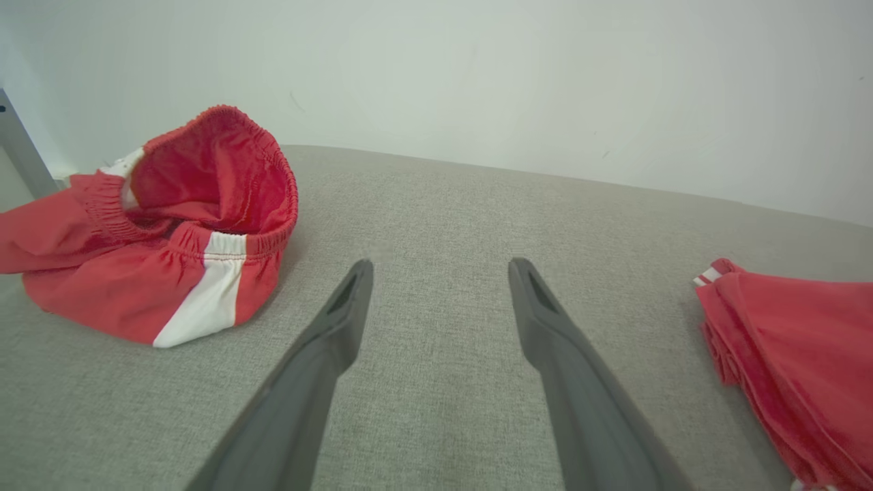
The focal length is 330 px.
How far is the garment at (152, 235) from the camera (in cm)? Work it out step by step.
Physical span: about 11.2 cm
Endpoints: (116, 161), (201, 335)
Span in the image = sqrt((201 - 116)^2 + (335 - 161)^2) = 194 px
Distance = focal length * physical span / span in the image = 330 * 11.2 / 194 = 19.1 cm
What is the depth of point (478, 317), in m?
0.23
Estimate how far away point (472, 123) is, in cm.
59.8
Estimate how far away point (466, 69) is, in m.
0.55
